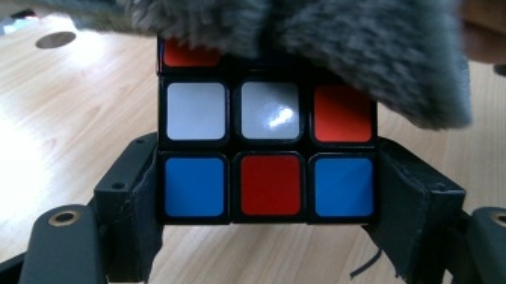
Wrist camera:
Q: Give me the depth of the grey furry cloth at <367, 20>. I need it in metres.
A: 0.08 metres
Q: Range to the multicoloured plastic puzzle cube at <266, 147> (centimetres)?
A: 9 centimetres
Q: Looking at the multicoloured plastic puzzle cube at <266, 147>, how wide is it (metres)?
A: 0.06 metres
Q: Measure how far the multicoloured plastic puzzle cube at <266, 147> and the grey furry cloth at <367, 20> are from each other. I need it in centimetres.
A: 4 centimetres
